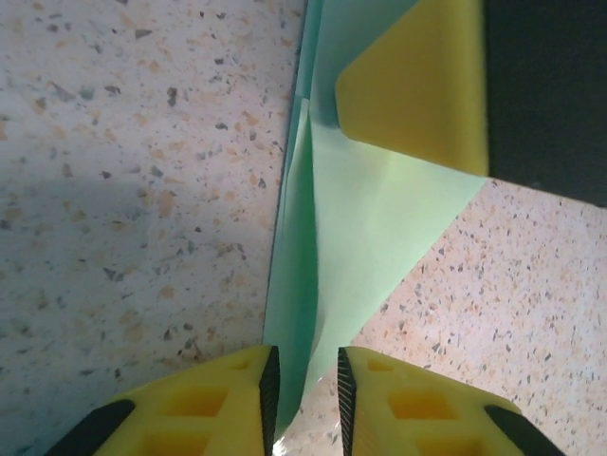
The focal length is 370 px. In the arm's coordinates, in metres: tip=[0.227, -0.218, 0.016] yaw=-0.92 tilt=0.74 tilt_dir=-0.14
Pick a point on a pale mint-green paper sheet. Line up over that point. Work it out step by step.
Pale mint-green paper sheet: at (363, 208)
Going straight down, the gripper lands at: (291, 354)
Error right in the picture ≈ 0.024 m
Error up in the picture ≈ 0.040 m
Picture right, in the arm's axes = (cos(yaw), sin(yaw)) = (cos(-0.92), sin(-0.92)) = (0.606, -0.796)
Picture up, in the arm's axes = (-sin(yaw), cos(yaw)) = (0.796, 0.606)
Move = error right × picture right + error up × picture up = 0.024 × (0.606, -0.796) + 0.040 × (0.796, 0.606) = (0.046, 0.005) m
Target = tip + move = (0.227, -0.218) + (0.046, 0.005) = (0.273, -0.213) m
Distance to move = √(0.046² + 0.005²) = 0.046 m
Lined up before moving (within 0.02 m)? 0.046 ≥ 0.02, so no
